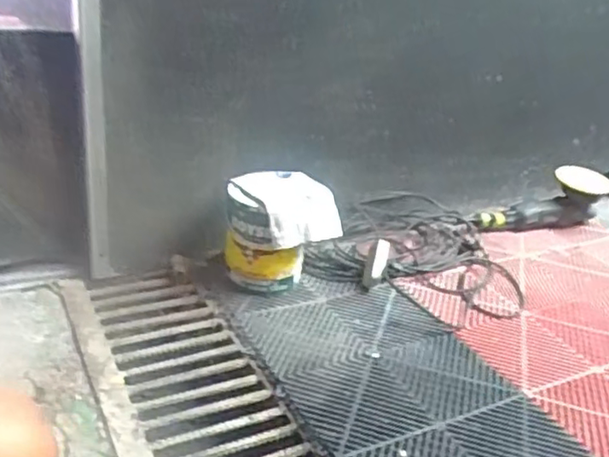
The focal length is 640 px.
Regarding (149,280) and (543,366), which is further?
(149,280)

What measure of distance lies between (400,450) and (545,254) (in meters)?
0.932

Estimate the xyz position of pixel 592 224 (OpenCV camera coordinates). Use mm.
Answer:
(826, -11, 1836)

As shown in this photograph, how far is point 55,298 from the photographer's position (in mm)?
1325

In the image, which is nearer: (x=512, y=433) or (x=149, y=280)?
(x=512, y=433)

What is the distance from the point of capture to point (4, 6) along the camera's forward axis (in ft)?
4.103

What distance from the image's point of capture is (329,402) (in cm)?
109.8

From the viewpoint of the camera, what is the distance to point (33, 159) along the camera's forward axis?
1.293 m

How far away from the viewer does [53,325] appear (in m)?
1.255

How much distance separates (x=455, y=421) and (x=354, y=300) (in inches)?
15.04

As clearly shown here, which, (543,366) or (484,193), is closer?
(543,366)

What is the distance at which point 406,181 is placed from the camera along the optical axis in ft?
5.513

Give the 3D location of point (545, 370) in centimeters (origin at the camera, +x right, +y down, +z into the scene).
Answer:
(46.5, 27.4, 123.4)

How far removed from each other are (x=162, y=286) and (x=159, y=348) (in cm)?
25.1

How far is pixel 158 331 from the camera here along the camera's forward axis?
1271 millimetres

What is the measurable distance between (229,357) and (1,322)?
45.1 cm

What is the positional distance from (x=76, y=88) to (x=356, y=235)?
2.517ft

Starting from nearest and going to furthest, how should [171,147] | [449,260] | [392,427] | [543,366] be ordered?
[392,427]
[543,366]
[171,147]
[449,260]

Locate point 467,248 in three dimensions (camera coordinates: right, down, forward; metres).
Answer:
(0.411, 0.050, 1.610)

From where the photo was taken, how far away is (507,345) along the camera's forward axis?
4.220ft

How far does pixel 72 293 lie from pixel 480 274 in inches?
36.33

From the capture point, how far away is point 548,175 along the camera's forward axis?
2047 mm

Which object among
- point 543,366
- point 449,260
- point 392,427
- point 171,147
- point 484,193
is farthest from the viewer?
point 484,193
